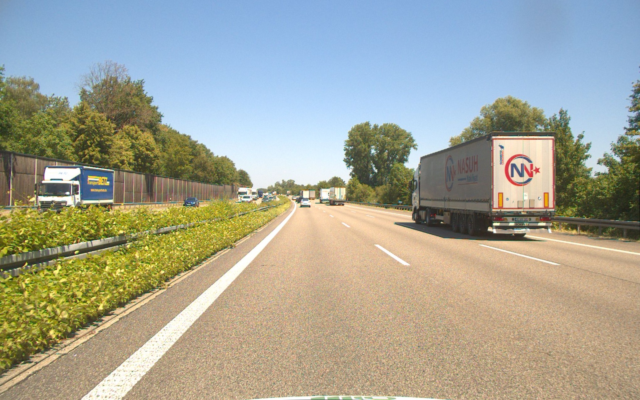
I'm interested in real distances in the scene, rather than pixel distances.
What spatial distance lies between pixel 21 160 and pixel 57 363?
4689cm

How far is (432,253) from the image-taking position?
1589 cm

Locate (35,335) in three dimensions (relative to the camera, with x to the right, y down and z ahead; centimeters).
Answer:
(-271, 124, 504)

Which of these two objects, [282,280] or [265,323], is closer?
[265,323]

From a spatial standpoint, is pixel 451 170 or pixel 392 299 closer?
pixel 392 299

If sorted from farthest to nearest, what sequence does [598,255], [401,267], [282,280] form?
[598,255] > [401,267] > [282,280]

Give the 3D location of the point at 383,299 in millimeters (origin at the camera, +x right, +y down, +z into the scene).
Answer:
(916, 1528, 8409)

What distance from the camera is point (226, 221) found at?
23.9 m

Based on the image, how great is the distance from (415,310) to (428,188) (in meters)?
25.2

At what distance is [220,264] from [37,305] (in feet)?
23.5

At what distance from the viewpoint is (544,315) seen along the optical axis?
719 centimetres

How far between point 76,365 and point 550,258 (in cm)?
1269

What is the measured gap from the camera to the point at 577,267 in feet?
40.8

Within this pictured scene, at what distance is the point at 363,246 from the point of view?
18.0m

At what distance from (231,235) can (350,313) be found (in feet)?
39.3

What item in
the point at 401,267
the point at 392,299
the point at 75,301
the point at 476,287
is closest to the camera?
the point at 75,301

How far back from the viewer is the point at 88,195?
3893cm

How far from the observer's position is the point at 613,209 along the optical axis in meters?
28.9

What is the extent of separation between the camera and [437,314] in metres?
7.33

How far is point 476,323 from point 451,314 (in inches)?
21.5

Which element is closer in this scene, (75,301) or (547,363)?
(547,363)

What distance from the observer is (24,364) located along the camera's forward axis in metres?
5.04

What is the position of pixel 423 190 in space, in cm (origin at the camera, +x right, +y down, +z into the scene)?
(621, -37, 3395)
